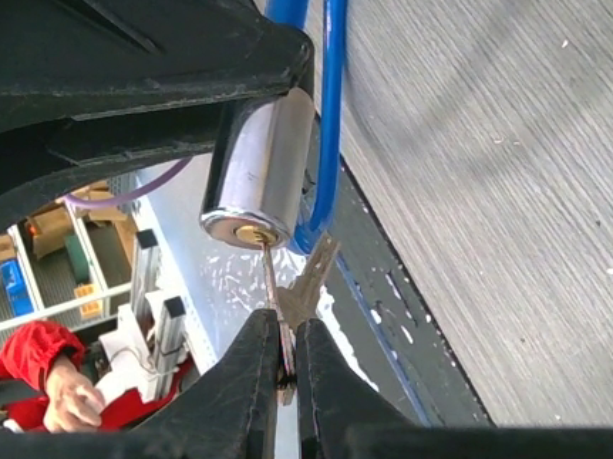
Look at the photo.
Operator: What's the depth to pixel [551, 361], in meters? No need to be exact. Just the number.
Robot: 0.30
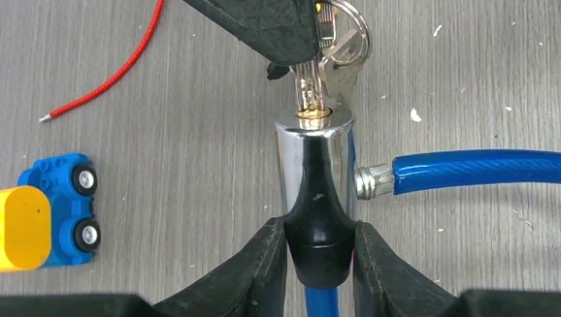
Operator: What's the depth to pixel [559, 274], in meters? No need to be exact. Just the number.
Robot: 0.25
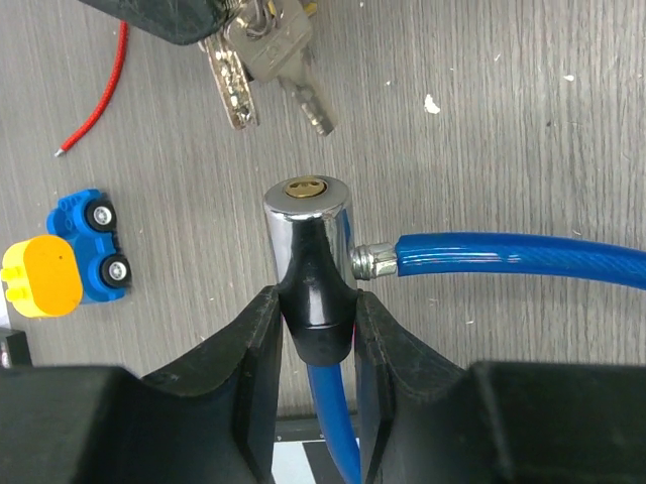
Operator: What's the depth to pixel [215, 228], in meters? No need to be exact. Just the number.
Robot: 0.32
